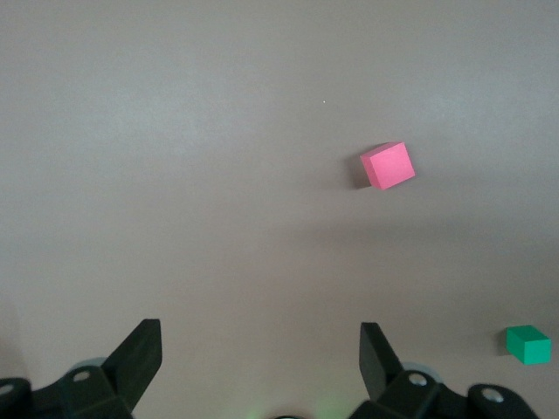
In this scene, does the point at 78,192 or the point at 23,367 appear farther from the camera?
the point at 23,367

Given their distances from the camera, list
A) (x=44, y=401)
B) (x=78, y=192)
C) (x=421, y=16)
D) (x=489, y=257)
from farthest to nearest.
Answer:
(x=489, y=257)
(x=78, y=192)
(x=421, y=16)
(x=44, y=401)

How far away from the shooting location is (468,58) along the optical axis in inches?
22.43

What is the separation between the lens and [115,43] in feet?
1.814

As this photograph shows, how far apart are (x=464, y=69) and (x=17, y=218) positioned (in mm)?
834

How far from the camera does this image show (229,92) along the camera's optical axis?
0.573 metres

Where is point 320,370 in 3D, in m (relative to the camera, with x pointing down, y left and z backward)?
(0.321, -0.079, -0.686)

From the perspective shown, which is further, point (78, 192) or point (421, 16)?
point (78, 192)

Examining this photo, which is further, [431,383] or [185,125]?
[185,125]

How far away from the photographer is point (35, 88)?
565 millimetres

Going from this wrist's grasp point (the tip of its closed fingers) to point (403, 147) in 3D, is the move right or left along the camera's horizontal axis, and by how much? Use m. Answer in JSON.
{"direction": "right", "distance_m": 0.205}

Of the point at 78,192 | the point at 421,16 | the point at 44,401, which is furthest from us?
the point at 78,192

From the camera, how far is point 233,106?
578 millimetres

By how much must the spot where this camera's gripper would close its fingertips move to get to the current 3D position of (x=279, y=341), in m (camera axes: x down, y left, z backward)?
(0.193, -0.004, -0.507)

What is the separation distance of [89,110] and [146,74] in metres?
0.117

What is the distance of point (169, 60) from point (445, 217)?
1.841 ft

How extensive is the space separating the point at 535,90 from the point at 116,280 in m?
0.830

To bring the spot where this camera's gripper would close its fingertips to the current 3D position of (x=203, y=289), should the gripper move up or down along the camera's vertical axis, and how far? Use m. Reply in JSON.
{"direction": "down", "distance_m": 0.083}

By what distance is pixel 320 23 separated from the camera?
0.554 meters

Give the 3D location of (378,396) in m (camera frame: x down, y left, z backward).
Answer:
(0.049, -0.026, -0.089)

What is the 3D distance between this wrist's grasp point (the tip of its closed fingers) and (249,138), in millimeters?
469

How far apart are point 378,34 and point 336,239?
35.9 cm

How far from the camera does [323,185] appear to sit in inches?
23.98

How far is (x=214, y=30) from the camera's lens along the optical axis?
1.813ft

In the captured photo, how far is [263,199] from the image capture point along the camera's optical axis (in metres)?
0.612

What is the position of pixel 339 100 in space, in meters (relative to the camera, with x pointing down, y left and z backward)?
(-0.193, -0.098, -0.579)

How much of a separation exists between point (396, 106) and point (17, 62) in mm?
638
